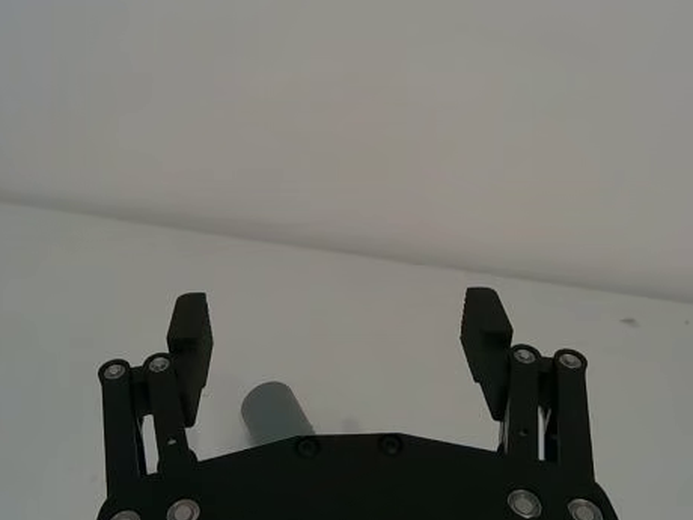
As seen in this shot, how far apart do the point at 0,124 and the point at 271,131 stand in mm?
244

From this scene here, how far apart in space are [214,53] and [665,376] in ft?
1.22

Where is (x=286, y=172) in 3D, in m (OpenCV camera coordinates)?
(-0.048, -0.070, 0.472)

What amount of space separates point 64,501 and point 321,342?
178mm

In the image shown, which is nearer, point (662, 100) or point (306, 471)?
point (306, 471)

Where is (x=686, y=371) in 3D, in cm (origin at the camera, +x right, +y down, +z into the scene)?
(20.6, 6.8, 37.2)

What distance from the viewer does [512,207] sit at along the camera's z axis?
0.45 meters

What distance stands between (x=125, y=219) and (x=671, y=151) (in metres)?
0.45

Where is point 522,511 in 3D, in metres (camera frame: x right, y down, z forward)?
(0.030, 0.043, 0.105)

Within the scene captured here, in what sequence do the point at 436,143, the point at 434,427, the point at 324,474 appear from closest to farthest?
the point at 324,474
the point at 434,427
the point at 436,143

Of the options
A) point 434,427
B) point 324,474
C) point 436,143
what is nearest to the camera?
point 324,474

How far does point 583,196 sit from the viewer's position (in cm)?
44.0

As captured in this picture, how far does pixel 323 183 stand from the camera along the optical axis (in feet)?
1.54

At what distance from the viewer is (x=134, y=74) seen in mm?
450

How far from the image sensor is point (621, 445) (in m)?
0.32

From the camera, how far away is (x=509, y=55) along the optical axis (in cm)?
38.8

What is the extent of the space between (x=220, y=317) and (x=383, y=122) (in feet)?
0.60

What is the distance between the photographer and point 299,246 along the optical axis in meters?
0.50

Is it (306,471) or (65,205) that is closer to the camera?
(306,471)

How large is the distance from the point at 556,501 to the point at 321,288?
0.35 meters

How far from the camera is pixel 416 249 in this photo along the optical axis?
48.4 cm

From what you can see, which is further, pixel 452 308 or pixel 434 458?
pixel 452 308

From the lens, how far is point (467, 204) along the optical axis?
17.80 inches
